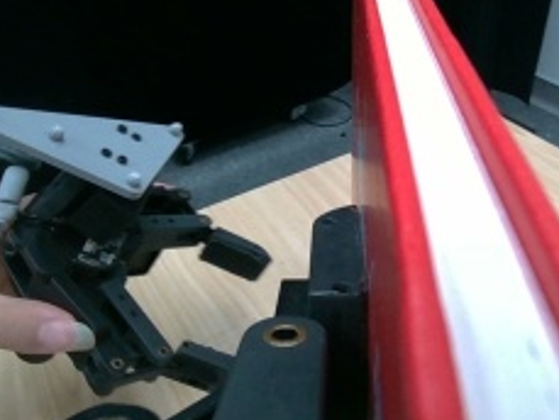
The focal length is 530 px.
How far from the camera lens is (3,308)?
9.26 inches

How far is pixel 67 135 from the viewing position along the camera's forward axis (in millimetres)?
243

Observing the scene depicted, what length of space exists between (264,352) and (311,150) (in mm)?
1636

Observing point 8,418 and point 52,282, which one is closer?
point 52,282

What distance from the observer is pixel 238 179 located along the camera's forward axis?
1615mm

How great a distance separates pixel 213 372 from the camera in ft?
0.832

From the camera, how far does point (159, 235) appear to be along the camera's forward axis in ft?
0.986

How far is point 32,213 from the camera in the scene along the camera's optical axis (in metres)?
0.248

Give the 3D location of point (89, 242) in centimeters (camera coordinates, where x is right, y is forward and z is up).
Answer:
(-8.9, 26.4, -1.6)

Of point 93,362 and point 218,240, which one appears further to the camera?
point 218,240

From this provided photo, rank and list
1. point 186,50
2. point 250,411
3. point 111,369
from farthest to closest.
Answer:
point 186,50 → point 111,369 → point 250,411

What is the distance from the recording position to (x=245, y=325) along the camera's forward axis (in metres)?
0.383

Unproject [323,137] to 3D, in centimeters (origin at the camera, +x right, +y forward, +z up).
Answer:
(14.9, 174.8, 23.7)

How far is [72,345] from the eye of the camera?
240 millimetres

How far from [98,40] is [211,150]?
22.98 inches

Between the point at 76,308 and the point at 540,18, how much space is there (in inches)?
57.67

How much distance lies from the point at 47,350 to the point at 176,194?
0.119 metres

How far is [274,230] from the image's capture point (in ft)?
1.519

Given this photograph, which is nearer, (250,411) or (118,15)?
(250,411)

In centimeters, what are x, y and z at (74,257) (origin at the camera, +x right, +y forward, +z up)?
(-9.4, 25.8, -2.2)

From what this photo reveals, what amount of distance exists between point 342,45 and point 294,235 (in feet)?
4.180

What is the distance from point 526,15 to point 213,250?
1.380 metres

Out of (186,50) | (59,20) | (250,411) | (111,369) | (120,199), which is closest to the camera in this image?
(250,411)
